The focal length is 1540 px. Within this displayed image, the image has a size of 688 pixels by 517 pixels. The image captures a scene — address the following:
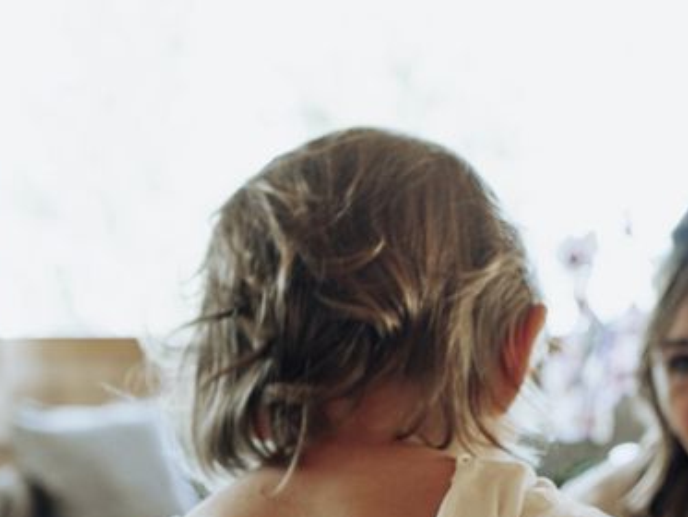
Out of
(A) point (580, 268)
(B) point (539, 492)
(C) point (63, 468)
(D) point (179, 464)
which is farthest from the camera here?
(C) point (63, 468)

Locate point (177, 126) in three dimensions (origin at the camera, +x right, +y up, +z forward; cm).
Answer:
(-52, 42, 490)

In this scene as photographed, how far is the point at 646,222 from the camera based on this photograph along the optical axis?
440 centimetres

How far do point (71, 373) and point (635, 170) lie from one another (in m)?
1.86

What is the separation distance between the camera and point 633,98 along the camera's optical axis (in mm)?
4679

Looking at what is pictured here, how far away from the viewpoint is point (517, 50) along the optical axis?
15.6 feet

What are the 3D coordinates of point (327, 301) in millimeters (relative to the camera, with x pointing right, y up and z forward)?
(-12, -31, 1099)

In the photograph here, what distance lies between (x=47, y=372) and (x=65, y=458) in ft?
2.25

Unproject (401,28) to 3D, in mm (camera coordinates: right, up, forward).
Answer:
(179, 720, 4813)

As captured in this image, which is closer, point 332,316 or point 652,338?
point 332,316

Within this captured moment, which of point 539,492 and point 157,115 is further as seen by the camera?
point 157,115

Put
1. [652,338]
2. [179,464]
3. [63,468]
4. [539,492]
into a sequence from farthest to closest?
[63,468], [652,338], [179,464], [539,492]

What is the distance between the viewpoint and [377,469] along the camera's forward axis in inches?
42.8

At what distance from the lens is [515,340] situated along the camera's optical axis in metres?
1.16

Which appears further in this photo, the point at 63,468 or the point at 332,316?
the point at 63,468

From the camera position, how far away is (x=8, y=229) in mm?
4950

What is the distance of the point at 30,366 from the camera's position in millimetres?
4874

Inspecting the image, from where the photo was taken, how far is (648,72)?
470 cm

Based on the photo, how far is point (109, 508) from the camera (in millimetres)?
4192

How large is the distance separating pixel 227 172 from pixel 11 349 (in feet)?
2.86

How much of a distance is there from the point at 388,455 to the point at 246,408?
12cm

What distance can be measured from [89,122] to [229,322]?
387cm

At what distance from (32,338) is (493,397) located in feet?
12.7
